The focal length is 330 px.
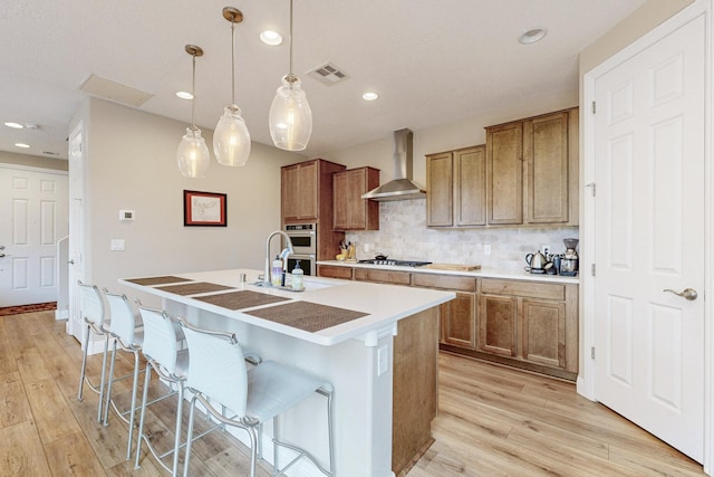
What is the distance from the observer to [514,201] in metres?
3.21

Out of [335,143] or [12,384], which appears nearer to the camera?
[12,384]

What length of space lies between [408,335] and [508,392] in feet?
4.76

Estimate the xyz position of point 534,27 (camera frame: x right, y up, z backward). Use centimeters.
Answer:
(121, 144, -222)

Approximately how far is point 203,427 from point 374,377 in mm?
1409

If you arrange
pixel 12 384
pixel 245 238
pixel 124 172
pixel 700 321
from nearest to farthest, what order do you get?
pixel 700 321, pixel 12 384, pixel 124 172, pixel 245 238

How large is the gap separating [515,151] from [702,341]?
2.04 metres

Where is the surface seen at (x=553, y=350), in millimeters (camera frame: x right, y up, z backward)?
(1681, -953, -2781)

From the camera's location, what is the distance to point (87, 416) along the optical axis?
7.31 ft

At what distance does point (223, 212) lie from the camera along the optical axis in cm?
451

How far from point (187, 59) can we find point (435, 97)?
7.50 ft

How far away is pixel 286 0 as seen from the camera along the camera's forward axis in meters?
1.95

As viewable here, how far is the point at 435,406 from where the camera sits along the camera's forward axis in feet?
6.67

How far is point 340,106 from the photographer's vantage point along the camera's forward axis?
357cm

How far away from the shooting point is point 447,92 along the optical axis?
3225 mm

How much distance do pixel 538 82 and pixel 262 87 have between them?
257 cm

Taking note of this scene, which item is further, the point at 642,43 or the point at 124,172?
the point at 124,172

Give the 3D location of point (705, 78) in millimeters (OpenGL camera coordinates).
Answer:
(1818, 832, -1698)

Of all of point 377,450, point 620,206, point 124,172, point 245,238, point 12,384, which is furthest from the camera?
point 245,238

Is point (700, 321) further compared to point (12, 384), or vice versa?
point (12, 384)

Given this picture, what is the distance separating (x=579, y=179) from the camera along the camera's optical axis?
2.56 m

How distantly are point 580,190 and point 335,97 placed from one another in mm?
2380

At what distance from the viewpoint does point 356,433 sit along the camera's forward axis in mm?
1461
